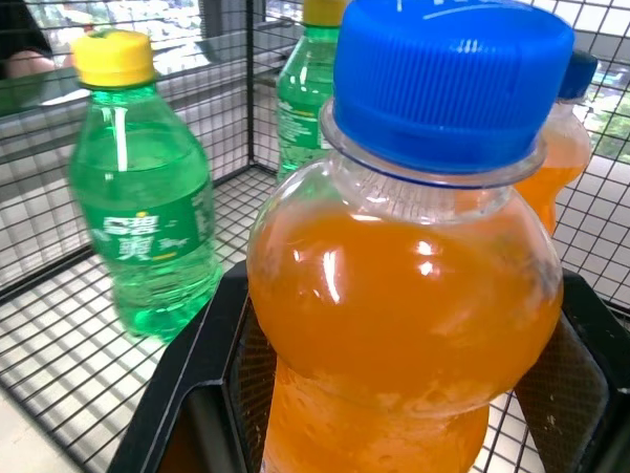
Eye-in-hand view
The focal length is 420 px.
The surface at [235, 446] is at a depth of 64 millimetres.
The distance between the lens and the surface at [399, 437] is 76 millimetres.
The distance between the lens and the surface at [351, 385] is 63 millimetres.
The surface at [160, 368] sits 62 millimetres from the camera.
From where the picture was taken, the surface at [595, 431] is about 60 millimetres away.
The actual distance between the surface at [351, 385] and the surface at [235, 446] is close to 21 millimetres.
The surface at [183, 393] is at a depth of 58 millimetres.
